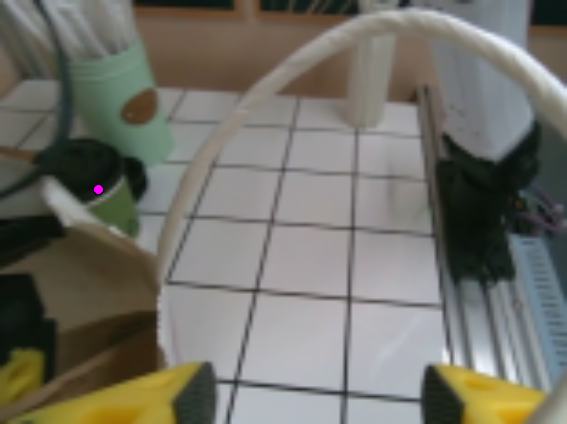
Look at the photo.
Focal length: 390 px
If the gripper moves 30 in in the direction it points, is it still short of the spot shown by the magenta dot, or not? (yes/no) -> No.
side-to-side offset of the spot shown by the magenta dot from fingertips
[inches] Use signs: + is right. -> -8.1
